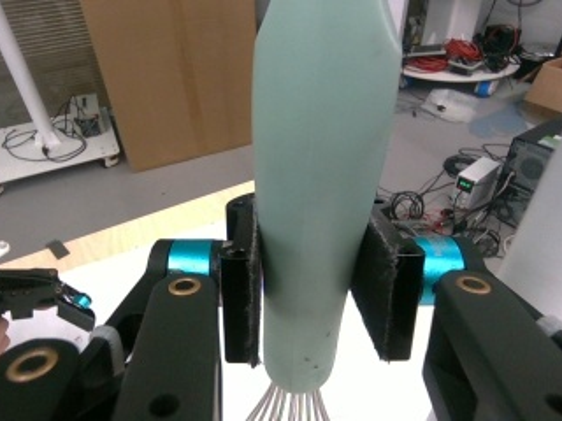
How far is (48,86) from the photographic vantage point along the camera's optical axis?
214.8 cm

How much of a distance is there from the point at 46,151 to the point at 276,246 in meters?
2.279

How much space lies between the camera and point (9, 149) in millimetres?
2004

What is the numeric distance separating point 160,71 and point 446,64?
1902 mm

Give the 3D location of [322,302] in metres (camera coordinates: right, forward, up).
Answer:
(0.010, 0.094, -0.022)

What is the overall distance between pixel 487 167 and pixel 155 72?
150.6cm

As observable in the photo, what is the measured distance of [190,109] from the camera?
1893 millimetres

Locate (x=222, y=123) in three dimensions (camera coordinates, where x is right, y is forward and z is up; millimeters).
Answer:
(-313, 2009, 460)

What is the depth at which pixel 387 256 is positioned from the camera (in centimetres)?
7.7

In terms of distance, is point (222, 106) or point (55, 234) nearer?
point (55, 234)

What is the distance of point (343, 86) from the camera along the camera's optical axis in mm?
63

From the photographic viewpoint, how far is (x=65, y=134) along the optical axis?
208.9 cm

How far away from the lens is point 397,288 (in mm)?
76

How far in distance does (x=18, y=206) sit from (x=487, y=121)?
258.2cm

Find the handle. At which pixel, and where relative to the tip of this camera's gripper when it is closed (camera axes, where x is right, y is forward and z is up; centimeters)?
(324, 176), offset (0.4, -4.1, 1.3)

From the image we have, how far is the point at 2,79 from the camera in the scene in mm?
2074

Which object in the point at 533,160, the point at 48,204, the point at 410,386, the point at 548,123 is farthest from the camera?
the point at 48,204

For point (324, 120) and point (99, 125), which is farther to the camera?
point (99, 125)
